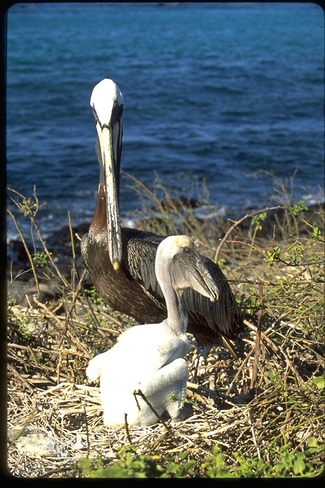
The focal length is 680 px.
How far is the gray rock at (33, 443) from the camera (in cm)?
394.9
